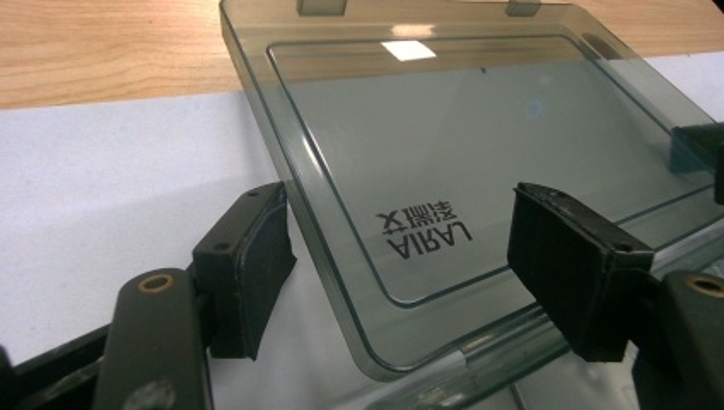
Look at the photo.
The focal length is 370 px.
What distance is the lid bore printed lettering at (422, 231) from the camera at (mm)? 108
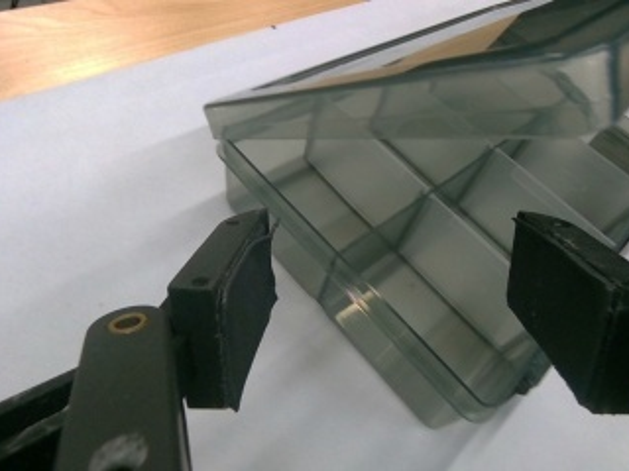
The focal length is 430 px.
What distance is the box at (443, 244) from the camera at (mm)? 167
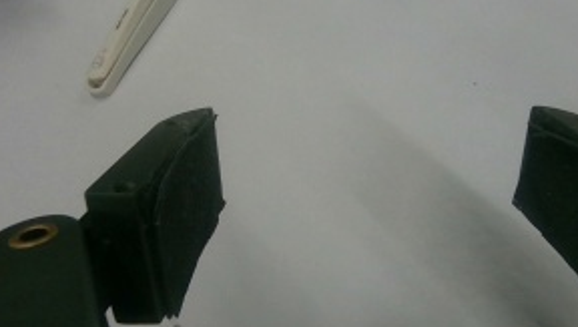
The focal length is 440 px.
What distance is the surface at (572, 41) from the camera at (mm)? 136
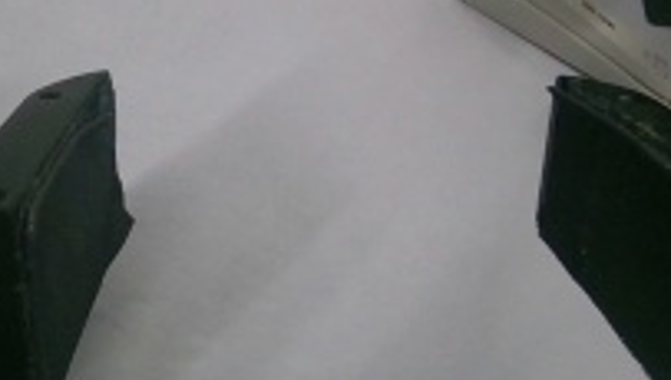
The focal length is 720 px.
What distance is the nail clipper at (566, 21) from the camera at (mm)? 187
